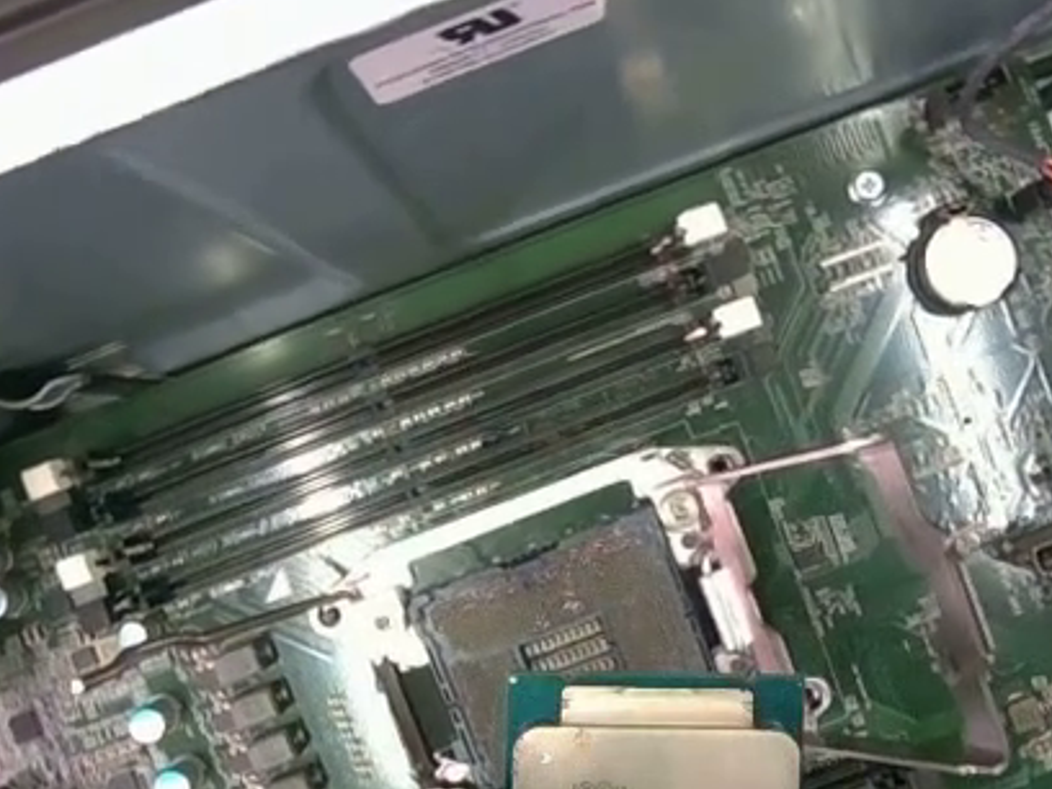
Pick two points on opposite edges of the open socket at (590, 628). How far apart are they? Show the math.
Physical span ≈ 5.7 cm
Edges: (453, 689), (684, 587)
Apparent span = √((684 - 453)² + (689 - 587)²) = 253 px
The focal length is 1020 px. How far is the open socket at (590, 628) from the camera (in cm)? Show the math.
Depth = focal length × physical span / apparent span = 1020 × 5.7 / 253 = 23.0 cm
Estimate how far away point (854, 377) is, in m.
0.23
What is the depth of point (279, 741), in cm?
22.8
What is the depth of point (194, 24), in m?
0.08
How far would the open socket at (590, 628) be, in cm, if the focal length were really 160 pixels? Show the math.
Depth = focal length × physical span / apparent span = 160 × 5.7 / 253 = 3.6 cm
